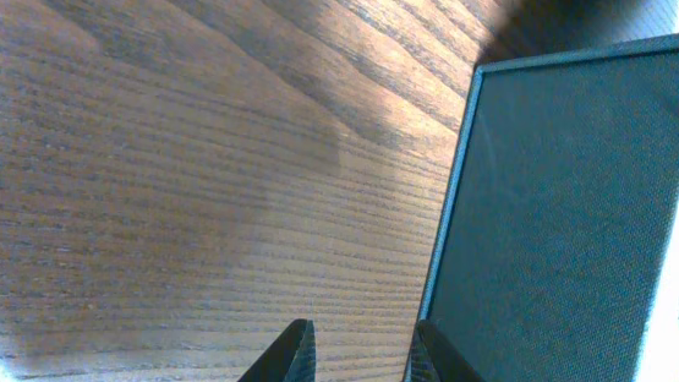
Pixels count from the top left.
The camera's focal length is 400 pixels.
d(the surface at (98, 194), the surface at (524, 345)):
5 inches
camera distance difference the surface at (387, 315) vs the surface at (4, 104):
3 inches
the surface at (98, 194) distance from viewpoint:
4 inches
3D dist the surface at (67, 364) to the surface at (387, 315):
4 inches
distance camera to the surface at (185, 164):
4 inches
